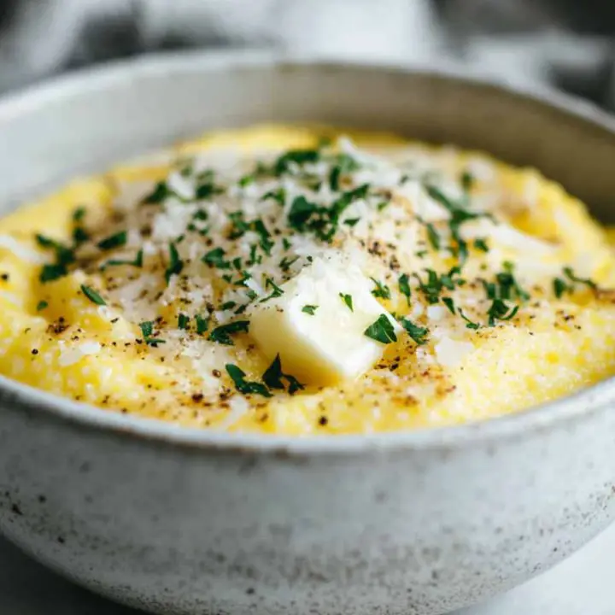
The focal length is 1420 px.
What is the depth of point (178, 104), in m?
0.423
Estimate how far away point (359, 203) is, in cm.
33.4
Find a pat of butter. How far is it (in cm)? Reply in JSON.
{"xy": [324, 327], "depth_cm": 29.8}
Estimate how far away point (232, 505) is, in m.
0.250
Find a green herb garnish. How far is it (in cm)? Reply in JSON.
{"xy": [244, 383], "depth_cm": 29.2}
